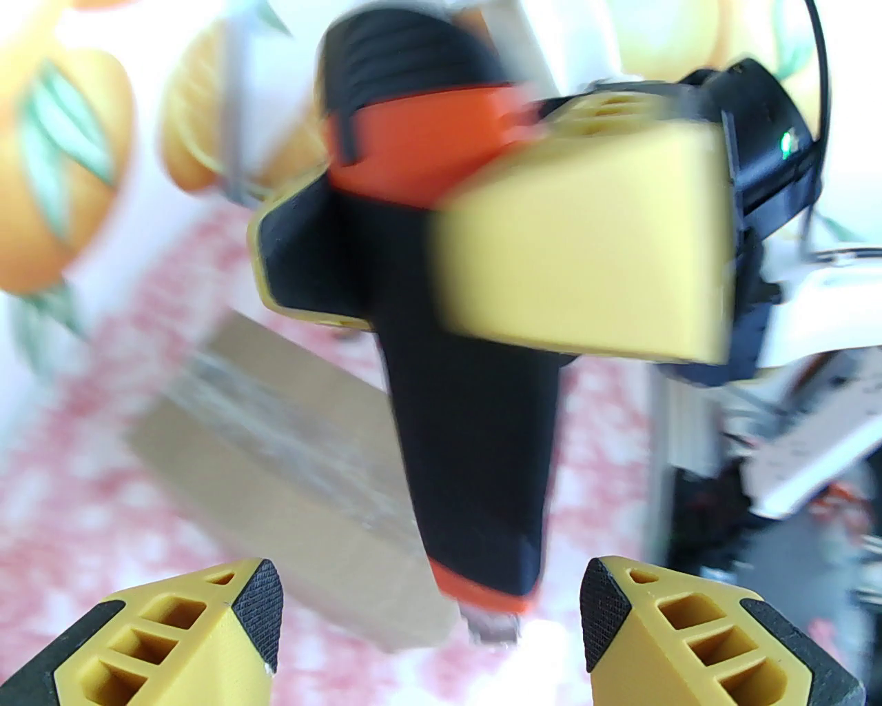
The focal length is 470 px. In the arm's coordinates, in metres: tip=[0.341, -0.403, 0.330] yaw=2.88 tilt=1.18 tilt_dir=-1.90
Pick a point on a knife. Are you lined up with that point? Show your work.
Knife: pixel (475, 427)
Where the gripper would land if lowered vertically: (347, 648)
Error right in the image: about 0.008 m
Error up in the image: about 0.020 m
Image right, in the arm's axes = (cos(yaw), sin(yaw)) = (cos(2.88), sin(2.88)) = (-0.966, 0.259)
Image up, in the arm's axes = (-sin(yaw), cos(yaw)) = (-0.259, -0.966)
Move = error right * image right + error up * image up = 0.008 * (-0.966, 0.259) + 0.020 * (-0.259, -0.966) = (-0.013, -0.017) m
Goal = tip + move = (0.341, -0.403) + (-0.013, -0.017) = (0.328, -0.420) m
Distance to move = sqrt((-0.013)^2 + (-0.017)^2) = 0.021 m
Lined up (within 0.02 m)? 0.021 >= 0.02, so no
